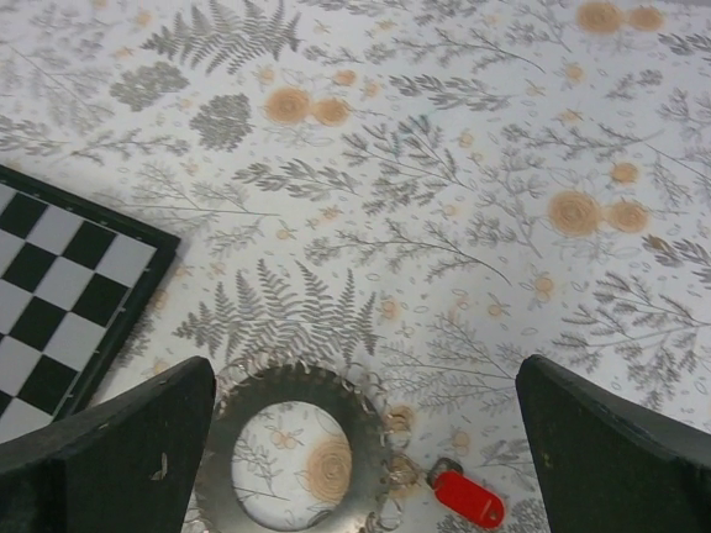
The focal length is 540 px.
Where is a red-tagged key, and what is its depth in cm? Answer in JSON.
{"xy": [462, 494], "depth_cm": 35.0}
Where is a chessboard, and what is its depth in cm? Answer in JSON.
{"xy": [1, 276], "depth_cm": 41.8}
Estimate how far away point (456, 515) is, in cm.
35.2
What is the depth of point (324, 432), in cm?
37.8
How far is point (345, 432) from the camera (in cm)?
37.5
